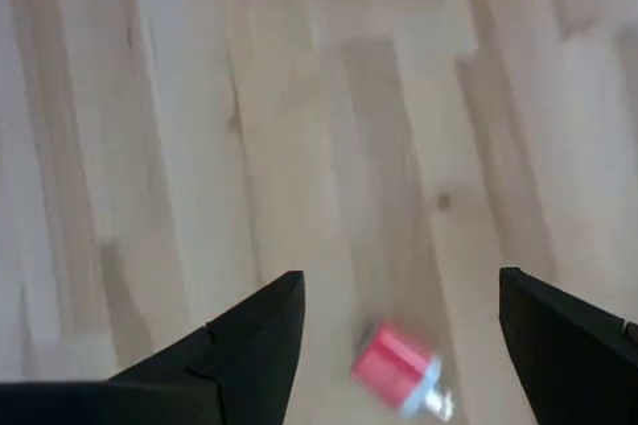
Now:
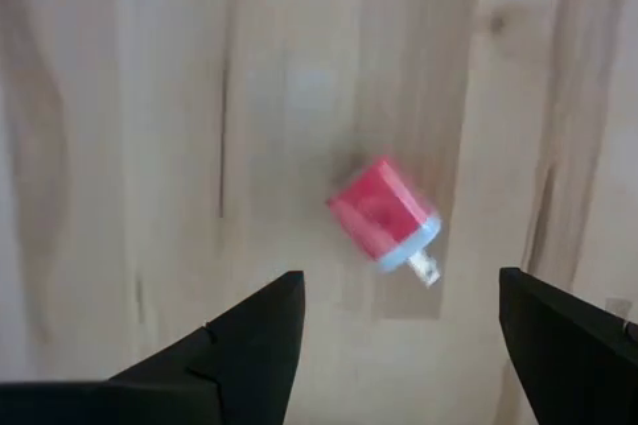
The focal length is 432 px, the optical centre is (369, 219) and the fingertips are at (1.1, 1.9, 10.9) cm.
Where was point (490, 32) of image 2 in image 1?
[440, 208]
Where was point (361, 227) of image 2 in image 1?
[380, 385]
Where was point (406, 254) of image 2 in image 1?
[420, 397]
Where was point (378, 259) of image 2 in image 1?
[401, 406]
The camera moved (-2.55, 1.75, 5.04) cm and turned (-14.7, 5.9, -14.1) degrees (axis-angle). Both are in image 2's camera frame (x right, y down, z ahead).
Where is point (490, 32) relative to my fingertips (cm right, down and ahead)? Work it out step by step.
Same point in image 1: (440, 208)
Lens distortion: small
Corrected for the turn = (440, 208) rotated by (14.7, -5.9, 14.1) degrees = (411, 109)
Shift in x = 411 - 490 = -79 px
Pixels from centre = 411 - 369 = 42 px
Depth = (focal length × move right - pixels from centre × move ahead) / shift = (432 × (-2.55) - 42 × 5.04) / (-79) = (-1101.6 - 211.68) / (-79) = -1313.28 / (-79) = 16.6 cm
Right of the camera = (x - centre x) × depth / focal length = (490 - 369) × 16.6 / 432 = 4.6 cm
Down from the camera = (y - centre y) × depth / focal length = (32 - 219) × 16.6 / 432 = -7.2 cm
From the fingertips = (right, down, depth) - fingertips = (4.6, -7.2, 16.6) - (1.1, 1.9, 10.9) = (3.5, -9.1, 5.7) cm
If I closed now, would that point be between the fingertips? no
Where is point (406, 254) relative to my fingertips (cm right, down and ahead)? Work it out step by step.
Same point in image 1: (420, 397)
Lens distortion: small
Corrected for the turn = (420, 397) rotated by (14.7, -5.9, 14.1) degrees = (345, 279)
Shift in x = 345 - 406 = -61 px
Pixels from centre = 345 - 369 = -24 px
Depth = (focal length × move right - pixels from centre × move ahead) / shift = (432 × (-2.55) - (-24) × 5.04) / (-61) = (-1101.6 - (-120.96)) / (-61) = -980.64 / (-61) = 16.1 cm
Right of the camera = (x - centre x) × depth / focal length = (406 - 369) × 16.1 / 432 = 1.4 cm
Down from the camera = (y - centre y) × depth / focal length = (254 - 219) × 16.1 / 432 = 1.3 cm
From the fingertips = (right, down, depth) - fingertips = (1.4, 1.3, 16.1) - (1.1, 1.9, 10.9) = (0.3, -0.6, 5.2) cm
If I closed now, would that point be between the fingertips? no
